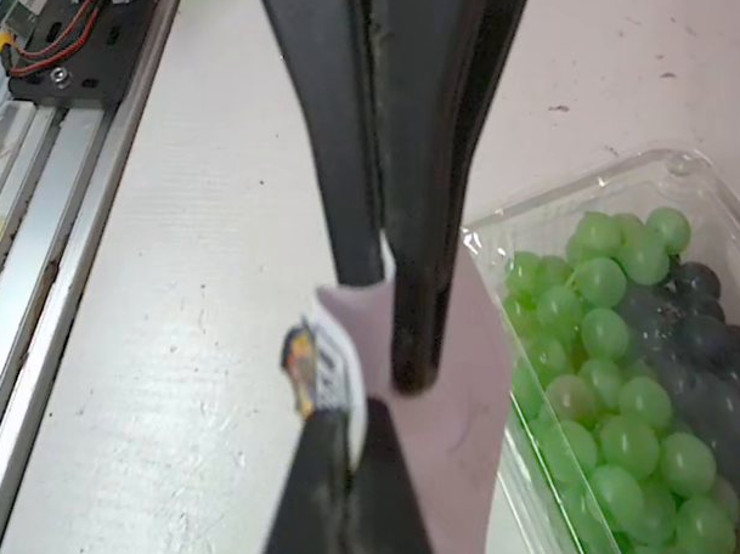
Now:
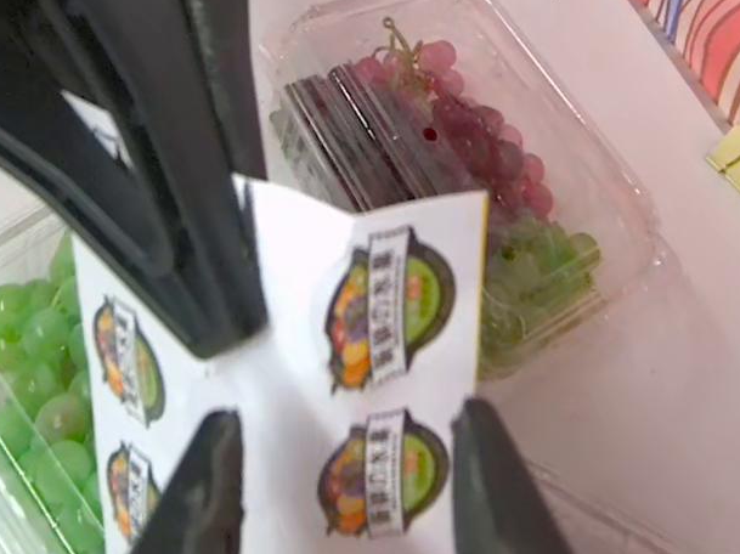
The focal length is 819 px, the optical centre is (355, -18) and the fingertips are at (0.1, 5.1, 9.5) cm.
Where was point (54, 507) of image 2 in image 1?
[559, 483]
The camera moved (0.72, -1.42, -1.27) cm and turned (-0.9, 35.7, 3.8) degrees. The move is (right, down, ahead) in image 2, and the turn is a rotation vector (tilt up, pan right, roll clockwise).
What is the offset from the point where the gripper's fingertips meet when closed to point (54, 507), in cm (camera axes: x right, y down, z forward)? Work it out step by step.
Match in image 1: (559, 483)
Lens distortion: small, but non-square pixels can throw off triangulation
Estimated depth ≈ 28.4 cm
Right of the camera ≈ -10.4 cm
Down from the camera ≈ 17.0 cm
From the fingertips = (right, down, depth) - fingertips = (-10.4, 17.0, 28.4) - (0.1, 5.1, 9.5) = (-10.5, 11.9, 18.9) cm
If I closed now, would that point be between the fingertips? no
